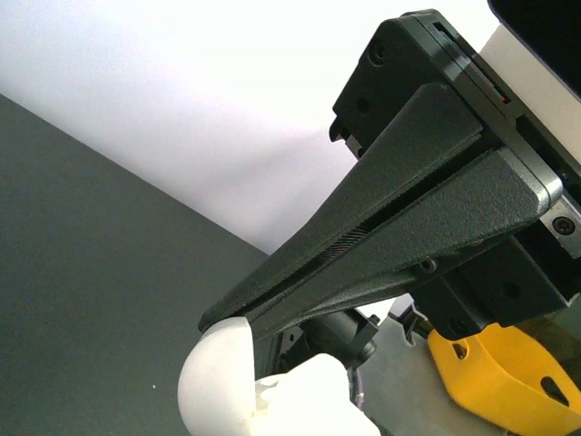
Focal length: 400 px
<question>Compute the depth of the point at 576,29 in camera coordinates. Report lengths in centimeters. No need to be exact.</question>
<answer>9 cm</answer>
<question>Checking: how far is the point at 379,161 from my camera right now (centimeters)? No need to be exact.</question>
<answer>11 cm</answer>
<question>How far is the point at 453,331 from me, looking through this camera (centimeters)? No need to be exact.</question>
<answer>14 cm</answer>
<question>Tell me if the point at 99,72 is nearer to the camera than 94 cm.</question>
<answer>yes</answer>
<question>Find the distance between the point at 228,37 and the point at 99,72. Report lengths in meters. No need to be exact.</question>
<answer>0.24 m</answer>
